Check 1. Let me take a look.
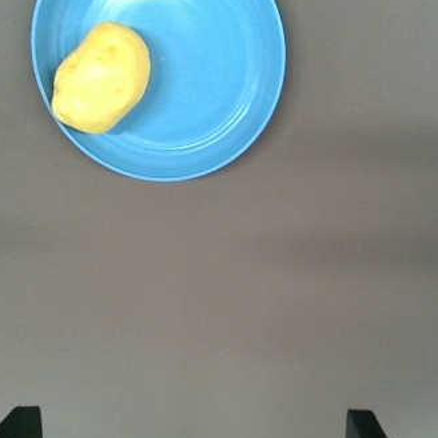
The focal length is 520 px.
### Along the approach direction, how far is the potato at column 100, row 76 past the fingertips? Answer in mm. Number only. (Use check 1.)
243

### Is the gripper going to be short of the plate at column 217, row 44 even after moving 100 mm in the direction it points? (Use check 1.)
yes

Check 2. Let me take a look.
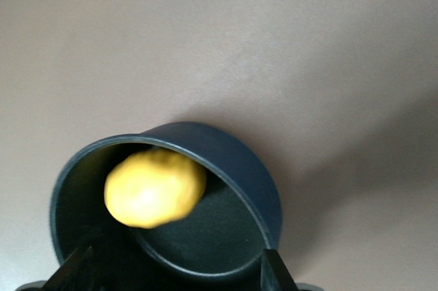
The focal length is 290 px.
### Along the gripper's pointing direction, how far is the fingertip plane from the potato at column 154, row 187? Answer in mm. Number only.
49

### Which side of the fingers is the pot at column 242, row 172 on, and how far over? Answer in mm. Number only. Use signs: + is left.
-39

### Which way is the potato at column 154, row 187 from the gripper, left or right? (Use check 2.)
left

